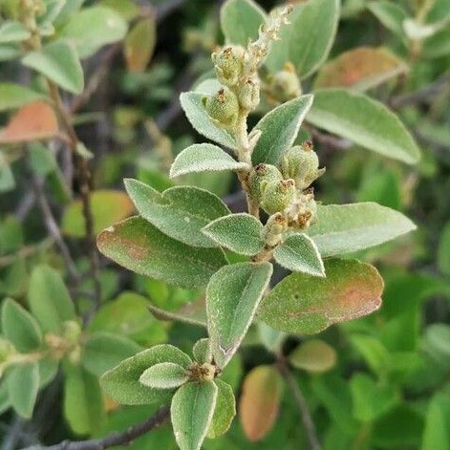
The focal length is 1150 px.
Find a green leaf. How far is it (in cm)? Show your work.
Location: (159, 254)
Endpoints: (98, 235), (215, 271)
Apparent span = sqrt((215 - 98)^2 + (271 - 235)^2) = 122 px
Real span: about 1.6 cm
Depth = focal length * real span / apparent span = 1150 * 1.6 / 122 = 15.1 cm
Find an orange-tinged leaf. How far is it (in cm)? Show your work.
Location: (360, 69)
Endpoints: (315, 79), (402, 61)
Apparent span = sqrt((402 - 315)^2 + (79 - 61)^2) = 89 px
Real span: about 1.6 cm
Depth = focal length * real span / apparent span = 1150 * 1.6 / 89 = 20.7 cm
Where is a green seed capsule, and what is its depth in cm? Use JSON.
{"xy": [301, 164], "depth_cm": 14.4}
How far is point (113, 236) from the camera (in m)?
0.15
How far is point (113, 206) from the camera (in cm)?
22.9
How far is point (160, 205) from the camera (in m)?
0.15
